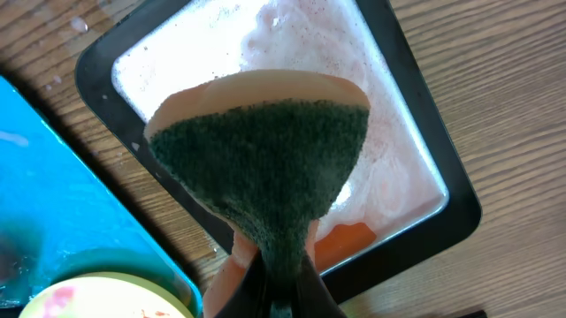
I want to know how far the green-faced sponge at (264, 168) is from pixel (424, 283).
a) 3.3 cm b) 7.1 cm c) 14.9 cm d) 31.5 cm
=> d
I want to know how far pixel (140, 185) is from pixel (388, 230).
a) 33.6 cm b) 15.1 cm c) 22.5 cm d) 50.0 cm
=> c
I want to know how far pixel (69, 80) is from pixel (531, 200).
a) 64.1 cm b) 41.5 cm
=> b
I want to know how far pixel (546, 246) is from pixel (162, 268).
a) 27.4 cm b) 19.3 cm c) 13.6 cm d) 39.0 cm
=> d
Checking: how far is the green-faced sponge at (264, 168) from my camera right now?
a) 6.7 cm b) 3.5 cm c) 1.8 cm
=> a
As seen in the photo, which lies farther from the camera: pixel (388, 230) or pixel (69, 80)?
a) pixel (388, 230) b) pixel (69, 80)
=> a
